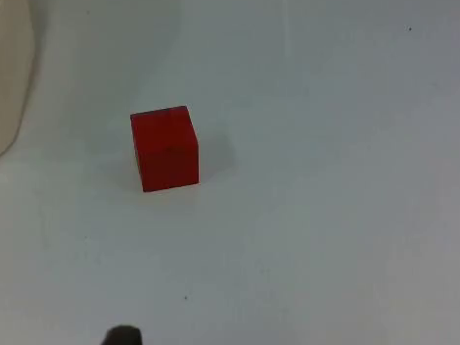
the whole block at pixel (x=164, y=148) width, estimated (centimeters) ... 5
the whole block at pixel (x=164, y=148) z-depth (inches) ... 19
